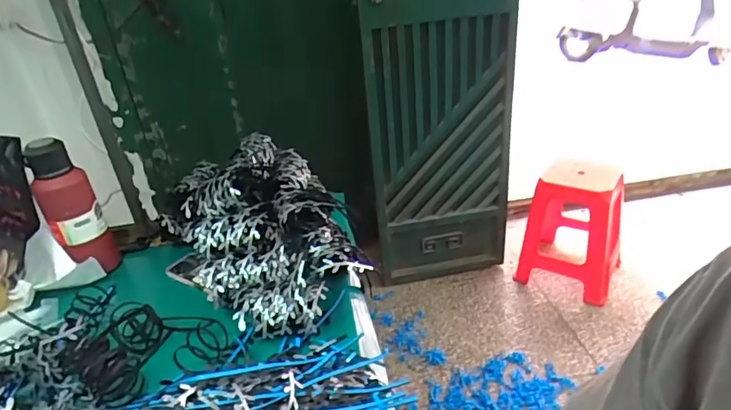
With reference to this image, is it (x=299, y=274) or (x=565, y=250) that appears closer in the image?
(x=299, y=274)

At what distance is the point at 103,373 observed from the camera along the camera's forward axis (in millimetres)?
756

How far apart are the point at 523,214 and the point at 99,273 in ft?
6.273

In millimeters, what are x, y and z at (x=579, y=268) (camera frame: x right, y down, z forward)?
(804, 238, 1848)

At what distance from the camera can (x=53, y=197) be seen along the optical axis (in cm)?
94.5

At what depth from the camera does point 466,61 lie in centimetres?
190.7

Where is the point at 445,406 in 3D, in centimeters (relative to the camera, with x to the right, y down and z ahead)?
(24.5, 62.2, 151.3)

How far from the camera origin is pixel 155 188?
77.30 inches

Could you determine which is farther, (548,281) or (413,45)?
(548,281)

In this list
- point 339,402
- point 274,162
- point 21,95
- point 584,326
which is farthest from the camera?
point 584,326

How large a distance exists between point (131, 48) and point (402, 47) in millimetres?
960

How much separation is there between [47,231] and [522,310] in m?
1.591

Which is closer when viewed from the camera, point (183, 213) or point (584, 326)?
point (183, 213)

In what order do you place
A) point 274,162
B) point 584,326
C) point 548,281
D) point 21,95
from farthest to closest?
point 548,281 → point 584,326 → point 21,95 → point 274,162

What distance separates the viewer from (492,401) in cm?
153.1

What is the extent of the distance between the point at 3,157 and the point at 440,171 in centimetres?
139.4

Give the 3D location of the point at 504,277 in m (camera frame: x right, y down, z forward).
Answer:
(0.588, 0.308, 2.080)

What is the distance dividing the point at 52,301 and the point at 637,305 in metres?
1.905

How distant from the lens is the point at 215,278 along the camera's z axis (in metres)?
0.861

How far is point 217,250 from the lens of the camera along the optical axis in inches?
35.38

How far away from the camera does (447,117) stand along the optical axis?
1.902 m

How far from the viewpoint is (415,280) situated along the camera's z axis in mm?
2072

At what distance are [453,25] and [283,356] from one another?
4.675 feet
